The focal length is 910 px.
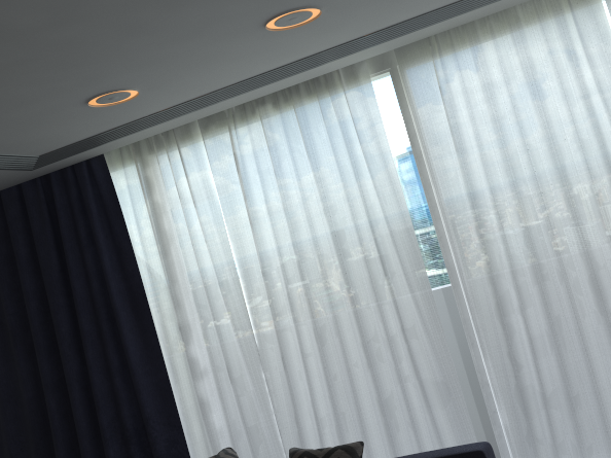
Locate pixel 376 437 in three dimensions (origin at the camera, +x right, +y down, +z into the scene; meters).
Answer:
(0.40, 1.17, 5.19)

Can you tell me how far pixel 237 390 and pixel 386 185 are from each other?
1502 mm

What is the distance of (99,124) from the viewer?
480cm

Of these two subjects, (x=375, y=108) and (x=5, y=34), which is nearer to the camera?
(x=5, y=34)

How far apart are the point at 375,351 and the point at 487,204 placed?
3.39 ft

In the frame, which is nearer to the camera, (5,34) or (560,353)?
(5,34)

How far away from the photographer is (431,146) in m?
4.93

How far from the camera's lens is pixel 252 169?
5.40 m

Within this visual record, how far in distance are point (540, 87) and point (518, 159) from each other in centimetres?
39

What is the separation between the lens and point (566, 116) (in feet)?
15.4

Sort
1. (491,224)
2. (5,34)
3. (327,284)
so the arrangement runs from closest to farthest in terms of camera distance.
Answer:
1. (5,34)
2. (491,224)
3. (327,284)

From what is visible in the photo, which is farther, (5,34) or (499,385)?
(499,385)

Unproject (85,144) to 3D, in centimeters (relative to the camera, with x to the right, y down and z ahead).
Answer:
(-127, -49, 520)

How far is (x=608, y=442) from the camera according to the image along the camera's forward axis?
466 cm

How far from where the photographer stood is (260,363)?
539cm

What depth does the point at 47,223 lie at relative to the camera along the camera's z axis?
578cm

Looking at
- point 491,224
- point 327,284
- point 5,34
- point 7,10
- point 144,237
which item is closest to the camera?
point 7,10

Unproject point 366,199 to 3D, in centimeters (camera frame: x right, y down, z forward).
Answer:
(34, -17, 508)

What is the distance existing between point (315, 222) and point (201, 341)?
105cm

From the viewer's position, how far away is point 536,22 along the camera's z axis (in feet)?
15.5

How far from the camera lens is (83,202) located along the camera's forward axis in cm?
577

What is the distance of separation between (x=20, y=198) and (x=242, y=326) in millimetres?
1740

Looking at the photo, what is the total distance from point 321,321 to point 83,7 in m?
2.67
